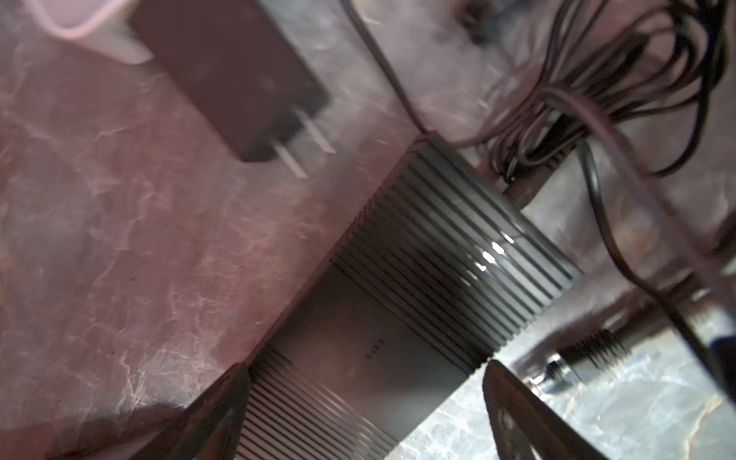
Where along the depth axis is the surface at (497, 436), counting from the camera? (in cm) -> 8.5 cm
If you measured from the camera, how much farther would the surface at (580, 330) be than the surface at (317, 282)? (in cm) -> 2.7 cm
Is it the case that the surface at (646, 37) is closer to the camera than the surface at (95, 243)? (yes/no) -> yes
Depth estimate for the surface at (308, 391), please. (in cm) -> 9.9 cm
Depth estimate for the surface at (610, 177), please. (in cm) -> 10.1 cm
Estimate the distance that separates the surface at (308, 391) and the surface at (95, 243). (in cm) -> 11.5 cm
